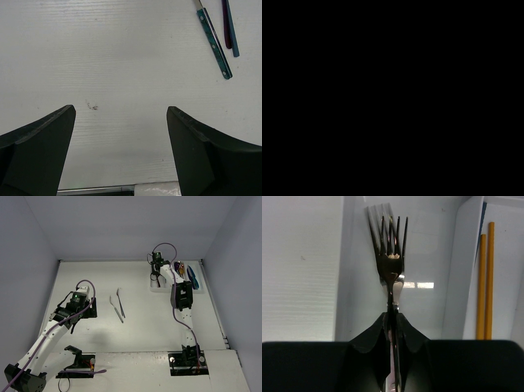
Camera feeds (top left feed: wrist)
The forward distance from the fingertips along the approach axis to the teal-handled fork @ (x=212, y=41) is 6.1 in.
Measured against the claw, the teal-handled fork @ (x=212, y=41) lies right.
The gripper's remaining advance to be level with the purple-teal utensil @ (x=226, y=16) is 7.1 in.
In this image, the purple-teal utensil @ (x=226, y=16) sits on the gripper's right.
